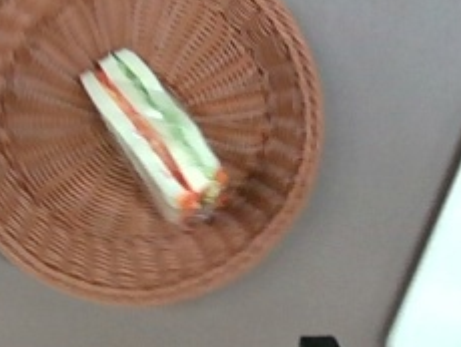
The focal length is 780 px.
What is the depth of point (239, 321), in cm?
69.5
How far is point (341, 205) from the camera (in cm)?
68.3
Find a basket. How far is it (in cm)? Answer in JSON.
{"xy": [15, 181], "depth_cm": 64.5}
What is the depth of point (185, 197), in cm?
53.9
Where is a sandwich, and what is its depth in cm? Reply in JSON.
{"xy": [155, 133], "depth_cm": 56.1}
